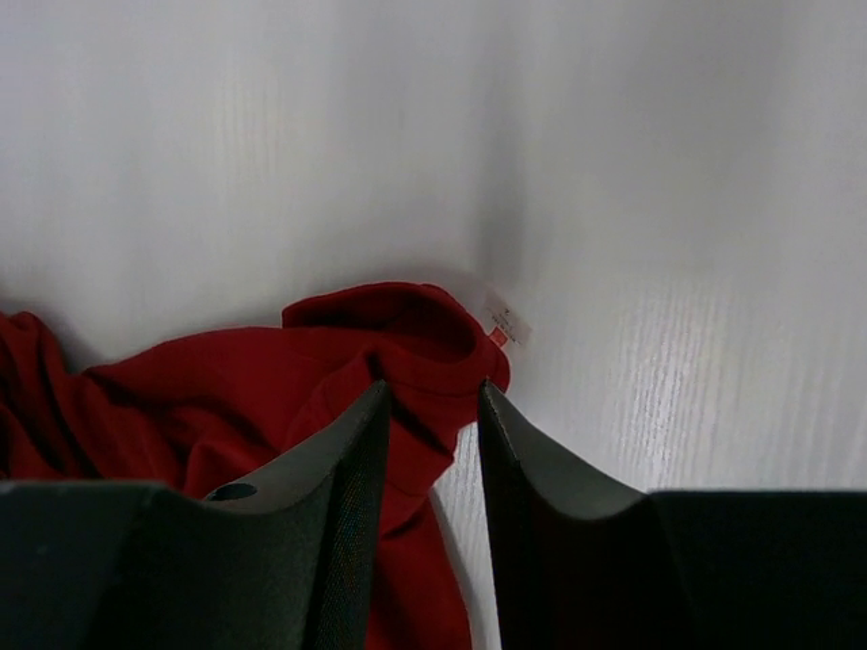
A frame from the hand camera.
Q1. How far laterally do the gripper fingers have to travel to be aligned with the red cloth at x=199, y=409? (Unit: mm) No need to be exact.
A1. 101 millimeters left.

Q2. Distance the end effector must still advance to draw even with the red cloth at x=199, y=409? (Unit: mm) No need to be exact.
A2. 34 millimeters.

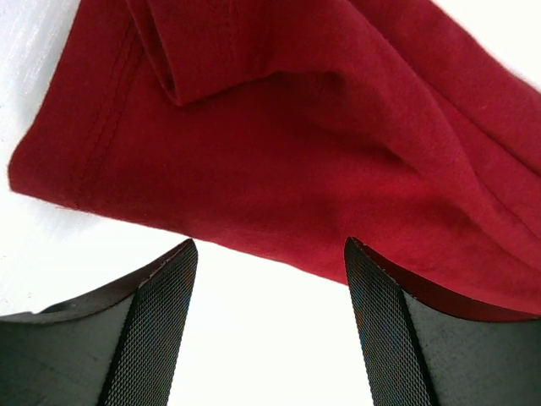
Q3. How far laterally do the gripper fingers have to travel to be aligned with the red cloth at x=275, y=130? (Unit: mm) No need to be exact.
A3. 3 millimeters right.

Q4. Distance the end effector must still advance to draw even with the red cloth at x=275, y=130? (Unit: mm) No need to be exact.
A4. 29 millimeters.

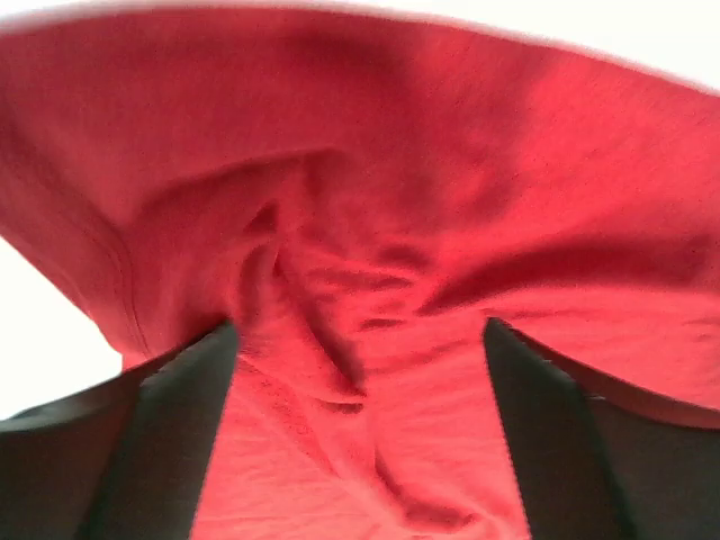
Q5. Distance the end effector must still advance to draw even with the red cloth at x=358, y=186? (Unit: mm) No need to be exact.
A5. 26 millimeters.

